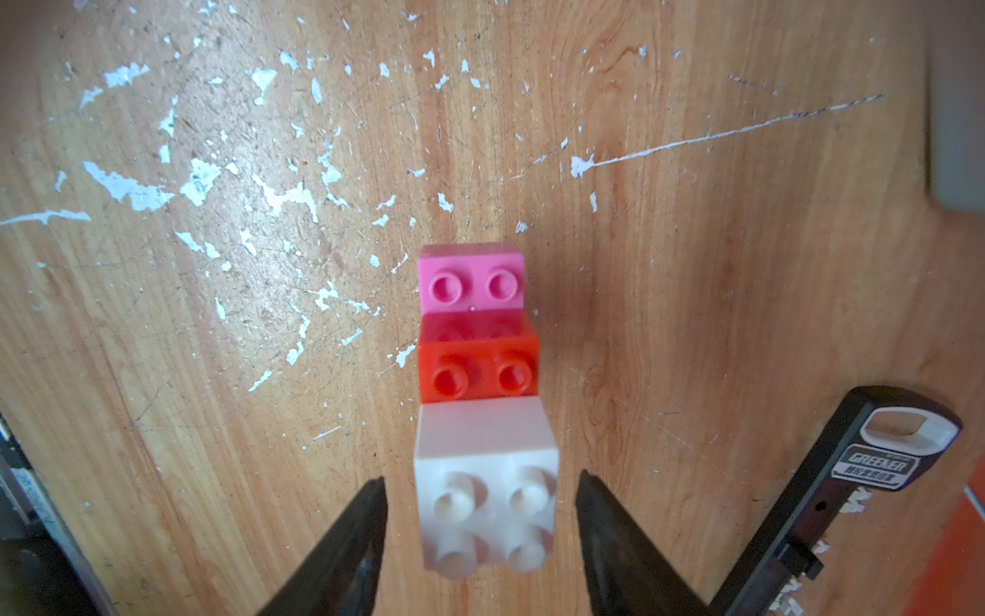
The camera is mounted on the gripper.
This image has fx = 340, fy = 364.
Depth reading at the white brick at (486, 481)? Give it in centimetres. No need to be exact. Spell it out. Answer: eight centimetres
Give me the depth of the pink brick at (473, 278). Give it in centimetres. No need to be exact. Spell it out. Answer: ten centimetres
Where along the depth axis is the red brick at (480, 368), counting from the camera? Give it in centimetres. No need to be exact. Spell it out. Answer: nine centimetres
Do you know how wide the white brick at (486, 481) is? Give it in centimetres. No need to be exact. Spell it out. Answer: three centimetres
